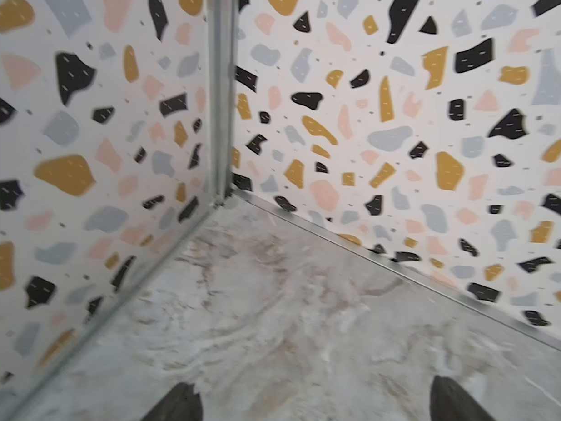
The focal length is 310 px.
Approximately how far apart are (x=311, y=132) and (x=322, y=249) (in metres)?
0.18

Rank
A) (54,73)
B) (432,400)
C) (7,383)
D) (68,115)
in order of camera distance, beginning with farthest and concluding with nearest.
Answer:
(7,383), (68,115), (54,73), (432,400)

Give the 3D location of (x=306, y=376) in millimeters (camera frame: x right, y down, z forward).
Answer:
(34, 194, 372)

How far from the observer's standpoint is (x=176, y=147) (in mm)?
463

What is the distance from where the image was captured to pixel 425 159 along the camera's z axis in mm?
422

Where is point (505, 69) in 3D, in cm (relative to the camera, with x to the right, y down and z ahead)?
(25.9, -15.1, 32.8)

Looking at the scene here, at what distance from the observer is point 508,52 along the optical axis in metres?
0.32

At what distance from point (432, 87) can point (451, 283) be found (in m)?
0.32

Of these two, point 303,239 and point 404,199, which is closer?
point 404,199

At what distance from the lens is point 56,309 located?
38.2 centimetres

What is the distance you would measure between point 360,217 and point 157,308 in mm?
336

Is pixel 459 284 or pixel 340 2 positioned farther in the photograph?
pixel 459 284

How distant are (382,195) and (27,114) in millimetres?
428

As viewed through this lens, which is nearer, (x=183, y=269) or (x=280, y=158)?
(x=183, y=269)

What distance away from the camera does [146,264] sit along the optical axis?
489 mm

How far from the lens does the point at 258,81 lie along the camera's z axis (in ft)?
1.56

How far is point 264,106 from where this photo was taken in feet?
1.62

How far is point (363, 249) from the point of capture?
0.53 m

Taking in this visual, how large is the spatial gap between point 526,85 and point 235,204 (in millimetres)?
450

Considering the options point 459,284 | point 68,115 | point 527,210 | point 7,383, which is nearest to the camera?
point 68,115

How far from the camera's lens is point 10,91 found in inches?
10.59

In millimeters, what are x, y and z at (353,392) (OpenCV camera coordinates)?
(91, 212, 364)

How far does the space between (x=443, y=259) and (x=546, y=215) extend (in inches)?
6.26
